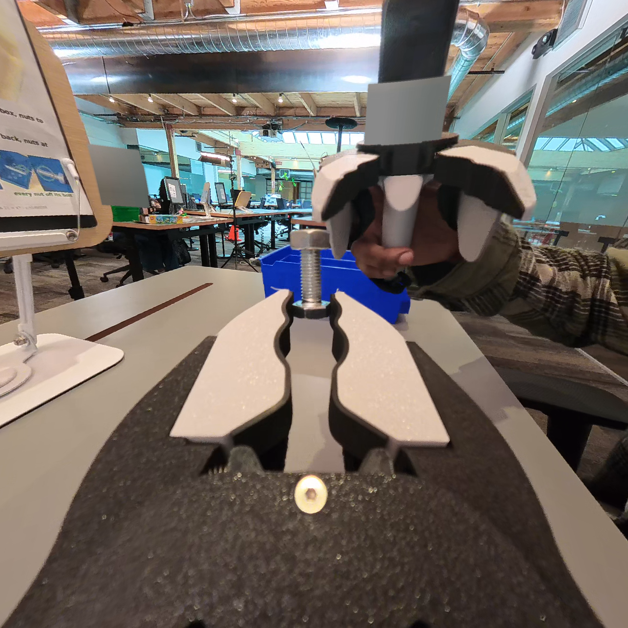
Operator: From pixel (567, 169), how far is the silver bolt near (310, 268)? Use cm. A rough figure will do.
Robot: My estimate is 463 centimetres.
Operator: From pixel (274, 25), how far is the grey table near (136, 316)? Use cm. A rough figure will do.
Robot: My estimate is 423 centimetres.
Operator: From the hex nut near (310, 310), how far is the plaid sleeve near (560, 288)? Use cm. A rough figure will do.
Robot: My estimate is 31 centimetres.
